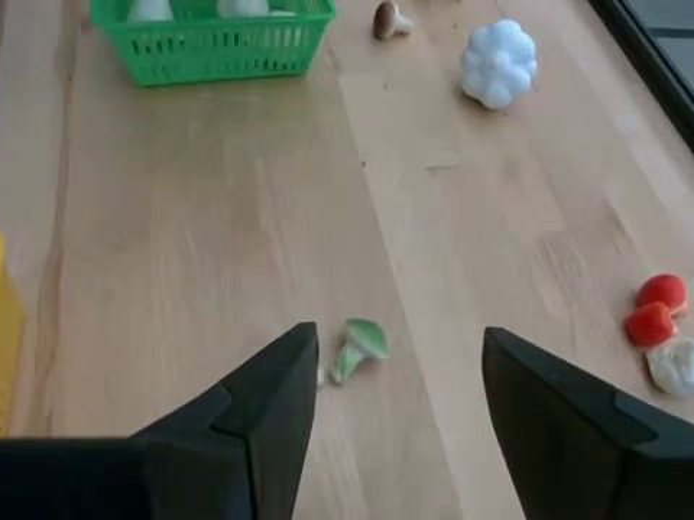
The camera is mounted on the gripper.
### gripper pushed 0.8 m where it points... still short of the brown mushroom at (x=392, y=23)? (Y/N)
N.

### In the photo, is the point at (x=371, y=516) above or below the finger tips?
In the photo, the point at (x=371, y=516) is below the finger tips.

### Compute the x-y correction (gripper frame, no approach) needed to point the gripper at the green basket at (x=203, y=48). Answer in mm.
Aligning the claw with the green basket at (x=203, y=48) in the gripper's frame takes 115 mm to the left and 80 mm up.

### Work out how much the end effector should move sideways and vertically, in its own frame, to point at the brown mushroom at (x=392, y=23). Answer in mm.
Move 16 mm to the right and 106 mm up.

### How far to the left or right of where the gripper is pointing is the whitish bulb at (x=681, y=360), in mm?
Best guess: 179 mm to the right.

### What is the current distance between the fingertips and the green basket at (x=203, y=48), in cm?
Looks like 28.0 cm.

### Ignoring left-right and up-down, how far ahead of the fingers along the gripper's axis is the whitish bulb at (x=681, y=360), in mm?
I'd say 141 mm.

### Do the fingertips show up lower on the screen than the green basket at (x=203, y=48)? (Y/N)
Y.

